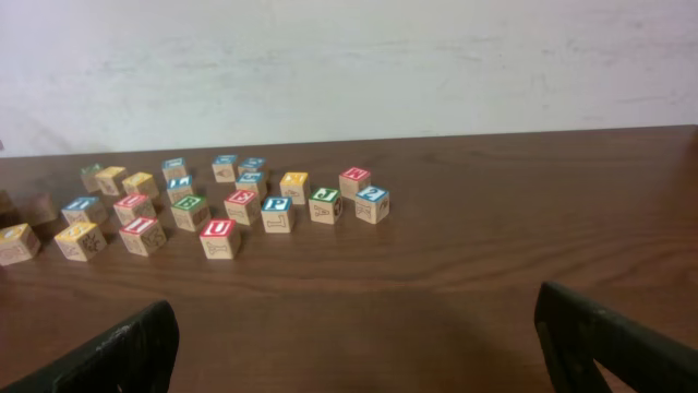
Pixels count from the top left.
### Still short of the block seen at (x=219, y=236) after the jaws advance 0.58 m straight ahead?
No

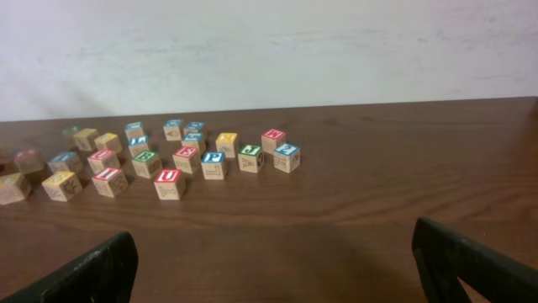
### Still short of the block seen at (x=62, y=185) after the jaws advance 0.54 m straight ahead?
No

